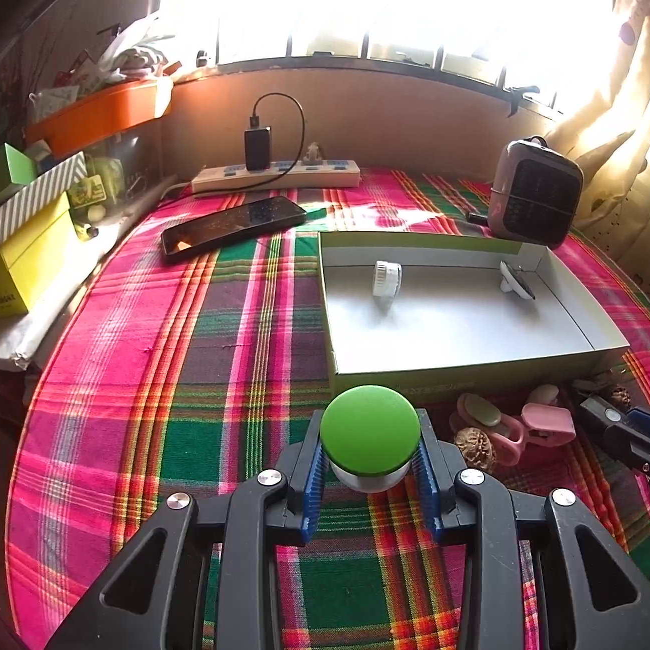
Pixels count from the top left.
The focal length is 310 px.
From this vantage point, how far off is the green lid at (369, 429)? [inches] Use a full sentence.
The green lid at (369, 429) is at a depth of 3.9 in.
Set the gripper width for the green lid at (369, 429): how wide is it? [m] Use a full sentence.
The width across the green lid at (369, 429) works out to 0.033 m.
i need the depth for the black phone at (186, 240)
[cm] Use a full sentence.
From where the picture was taken, the black phone at (186, 240) is about 26.4 cm away.
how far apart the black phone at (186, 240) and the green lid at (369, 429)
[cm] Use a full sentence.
From the black phone at (186, 240) to the green lid at (369, 429) it is 28.1 cm.
